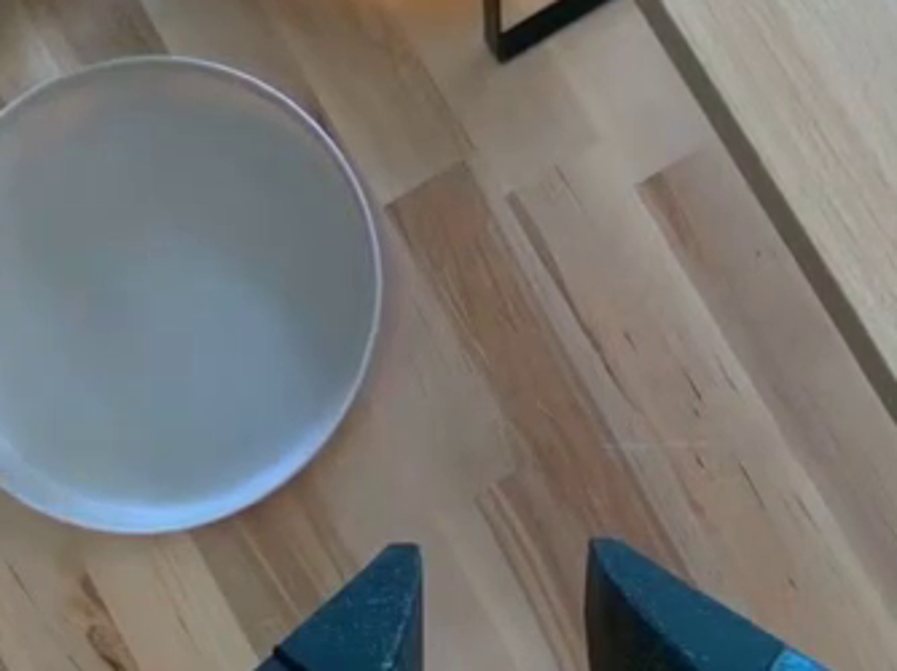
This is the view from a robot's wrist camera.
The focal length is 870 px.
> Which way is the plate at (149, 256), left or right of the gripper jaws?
left
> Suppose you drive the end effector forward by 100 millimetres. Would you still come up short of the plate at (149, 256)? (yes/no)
yes
